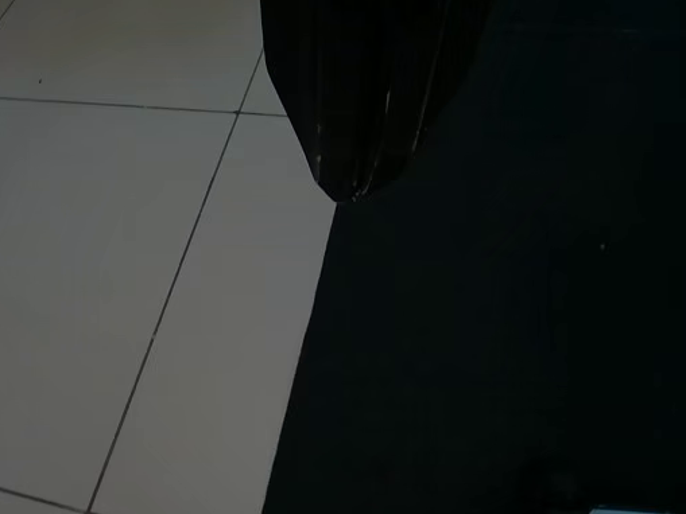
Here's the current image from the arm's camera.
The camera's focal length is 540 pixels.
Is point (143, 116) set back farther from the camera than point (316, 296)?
Yep.
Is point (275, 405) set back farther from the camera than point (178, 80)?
Nope.
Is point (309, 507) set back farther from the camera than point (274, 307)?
Nope.
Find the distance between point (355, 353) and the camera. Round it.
Depth: 60 centimeters.
